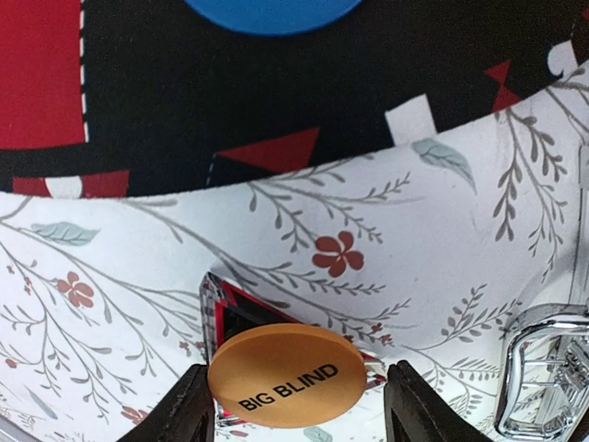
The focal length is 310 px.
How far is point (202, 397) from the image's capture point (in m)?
0.084

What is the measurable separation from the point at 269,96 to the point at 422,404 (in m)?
0.086

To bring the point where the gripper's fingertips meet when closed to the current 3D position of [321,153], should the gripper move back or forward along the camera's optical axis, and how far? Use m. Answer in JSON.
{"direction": "back", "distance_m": 0.022}

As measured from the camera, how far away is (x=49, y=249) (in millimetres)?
81

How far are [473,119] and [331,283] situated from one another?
2.33 inches

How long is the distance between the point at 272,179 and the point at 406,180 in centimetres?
3.4

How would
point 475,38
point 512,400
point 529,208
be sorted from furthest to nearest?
point 512,400 > point 529,208 > point 475,38

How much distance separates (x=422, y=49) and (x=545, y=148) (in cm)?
5.2

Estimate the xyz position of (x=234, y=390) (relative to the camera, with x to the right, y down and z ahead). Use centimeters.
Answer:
(-1.9, 5.1, 8.3)

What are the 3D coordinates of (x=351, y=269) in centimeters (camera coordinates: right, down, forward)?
(1.5, 1.4, 8.6)

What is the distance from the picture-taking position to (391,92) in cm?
6.7

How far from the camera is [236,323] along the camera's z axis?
82 mm

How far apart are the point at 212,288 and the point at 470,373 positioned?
0.111 metres

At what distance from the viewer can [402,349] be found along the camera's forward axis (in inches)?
3.91

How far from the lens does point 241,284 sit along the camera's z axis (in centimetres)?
8.7

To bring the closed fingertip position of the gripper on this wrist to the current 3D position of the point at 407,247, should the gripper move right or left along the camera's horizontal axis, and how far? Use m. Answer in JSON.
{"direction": "right", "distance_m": 0.030}

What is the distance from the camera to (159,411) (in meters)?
0.064

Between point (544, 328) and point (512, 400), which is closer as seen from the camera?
point (544, 328)

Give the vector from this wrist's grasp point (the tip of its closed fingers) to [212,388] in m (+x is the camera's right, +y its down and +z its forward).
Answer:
(-0.027, -0.001, -0.010)

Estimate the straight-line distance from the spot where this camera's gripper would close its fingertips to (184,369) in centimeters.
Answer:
4.2

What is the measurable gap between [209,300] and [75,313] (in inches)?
2.22

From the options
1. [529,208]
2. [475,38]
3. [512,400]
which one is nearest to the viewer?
[475,38]

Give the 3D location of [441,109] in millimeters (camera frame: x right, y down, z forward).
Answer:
(36, -27, 68)

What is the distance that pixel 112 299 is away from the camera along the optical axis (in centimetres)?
8.8

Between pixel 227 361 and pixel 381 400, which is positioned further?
pixel 381 400

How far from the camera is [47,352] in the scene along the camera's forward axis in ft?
0.324

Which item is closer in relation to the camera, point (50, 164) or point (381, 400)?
point (50, 164)
